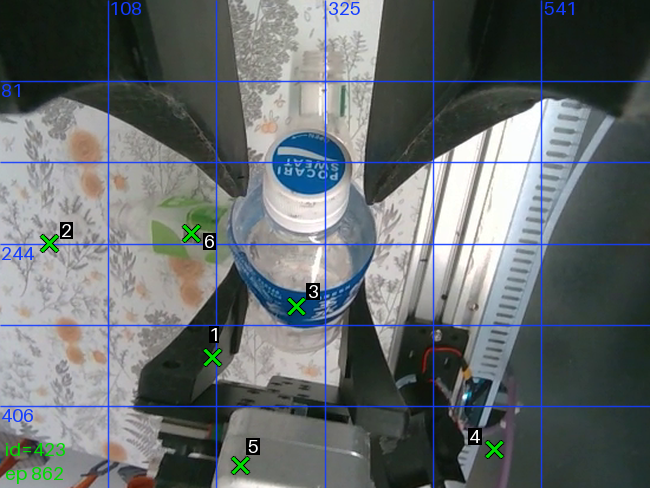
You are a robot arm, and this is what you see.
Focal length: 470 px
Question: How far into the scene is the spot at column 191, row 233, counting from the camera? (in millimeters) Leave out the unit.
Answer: 468

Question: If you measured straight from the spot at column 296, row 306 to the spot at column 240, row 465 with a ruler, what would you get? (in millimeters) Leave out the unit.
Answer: 78

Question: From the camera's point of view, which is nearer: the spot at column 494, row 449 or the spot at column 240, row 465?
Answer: spot at column 240, row 465

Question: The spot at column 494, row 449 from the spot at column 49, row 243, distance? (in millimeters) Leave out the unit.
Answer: 615

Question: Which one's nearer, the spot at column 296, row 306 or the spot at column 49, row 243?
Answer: spot at column 296, row 306

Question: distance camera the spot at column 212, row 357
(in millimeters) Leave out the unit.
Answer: 205

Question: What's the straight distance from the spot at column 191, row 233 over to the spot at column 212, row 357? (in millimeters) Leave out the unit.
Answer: 283

